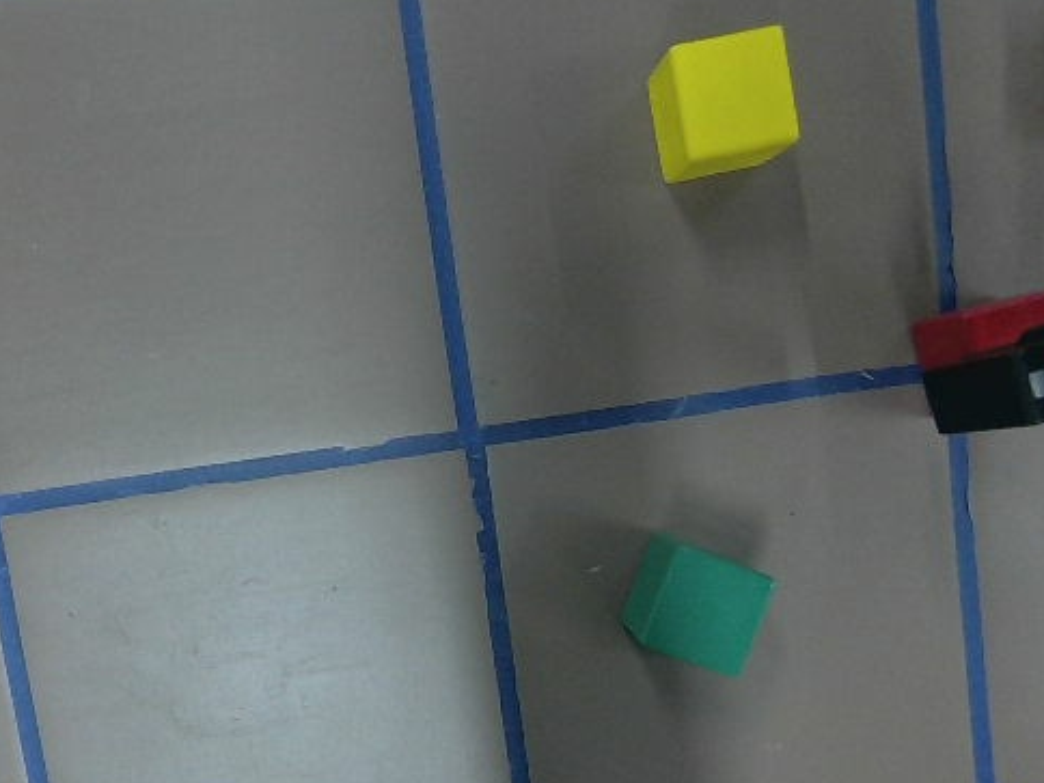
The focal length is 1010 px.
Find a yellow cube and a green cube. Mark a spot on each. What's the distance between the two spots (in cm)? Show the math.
Yellow cube: at (723, 100), depth ≈ 42.5 cm
Green cube: at (697, 605), depth ≈ 44.4 cm
Offset in the image plane ≈ 21.5 cm
Depth offset = 44.4 - 42.5 = 1.9 cm
Straight-line distance = sqrt(offset in the image plane^2 + depth offset^2) = sqrt(21.5^2 + 1.9^2) = 21.6 cm
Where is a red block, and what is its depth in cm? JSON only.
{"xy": [952, 337], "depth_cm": 45.8}
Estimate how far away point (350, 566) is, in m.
0.492
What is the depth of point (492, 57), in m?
0.457
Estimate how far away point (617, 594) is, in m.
0.500
